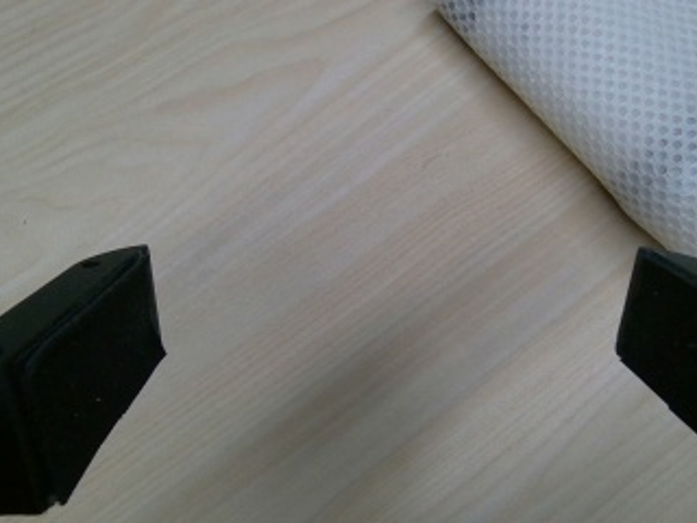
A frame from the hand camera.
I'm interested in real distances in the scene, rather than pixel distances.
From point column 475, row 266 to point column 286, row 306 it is 0.068 m.
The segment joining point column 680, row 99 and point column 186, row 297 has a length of 0.206 m.
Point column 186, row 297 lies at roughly 0.166 m from the camera.
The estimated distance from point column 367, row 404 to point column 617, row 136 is 0.140 m.
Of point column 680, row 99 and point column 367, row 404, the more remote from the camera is point column 680, row 99.
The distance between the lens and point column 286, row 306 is 0.165 m.
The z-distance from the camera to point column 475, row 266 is 0.168 m.
